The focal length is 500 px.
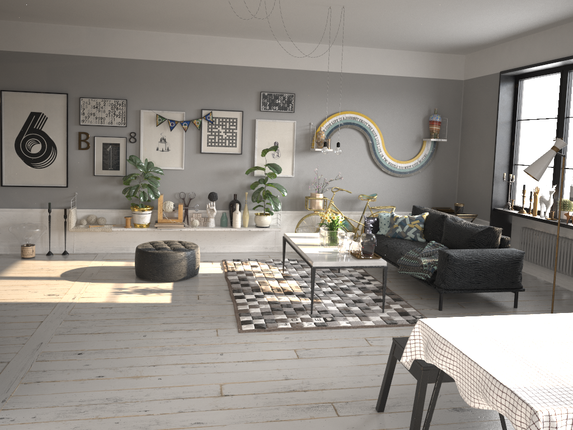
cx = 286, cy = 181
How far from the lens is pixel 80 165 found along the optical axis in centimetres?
660

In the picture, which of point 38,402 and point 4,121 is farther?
point 4,121

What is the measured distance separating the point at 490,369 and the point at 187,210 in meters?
5.52

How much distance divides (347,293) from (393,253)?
35.6 inches

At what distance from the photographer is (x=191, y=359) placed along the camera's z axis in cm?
356

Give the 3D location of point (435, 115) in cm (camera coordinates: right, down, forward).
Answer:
(220, -98, 733)

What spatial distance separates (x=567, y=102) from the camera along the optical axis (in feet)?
18.8

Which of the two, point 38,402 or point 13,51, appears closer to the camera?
point 38,402

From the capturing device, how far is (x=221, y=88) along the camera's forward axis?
6862 mm

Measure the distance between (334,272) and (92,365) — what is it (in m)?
3.28

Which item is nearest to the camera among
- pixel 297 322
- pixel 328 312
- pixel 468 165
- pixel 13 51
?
pixel 297 322

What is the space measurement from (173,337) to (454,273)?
2653mm

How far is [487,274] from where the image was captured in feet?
15.7

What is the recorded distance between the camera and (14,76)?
636cm

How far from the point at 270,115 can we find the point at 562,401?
579 centimetres

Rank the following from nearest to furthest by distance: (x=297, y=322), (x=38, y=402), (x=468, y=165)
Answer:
(x=38, y=402), (x=297, y=322), (x=468, y=165)

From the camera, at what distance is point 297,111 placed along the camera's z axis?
7093mm

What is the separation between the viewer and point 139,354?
11.8 feet

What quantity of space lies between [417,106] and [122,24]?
4.29 metres

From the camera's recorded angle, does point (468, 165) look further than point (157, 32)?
Yes

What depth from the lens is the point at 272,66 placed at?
697 cm

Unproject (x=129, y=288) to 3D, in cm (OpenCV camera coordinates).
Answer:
(-165, 112, 520)

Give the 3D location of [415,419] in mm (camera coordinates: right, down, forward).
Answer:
(658, 1216, 2525)
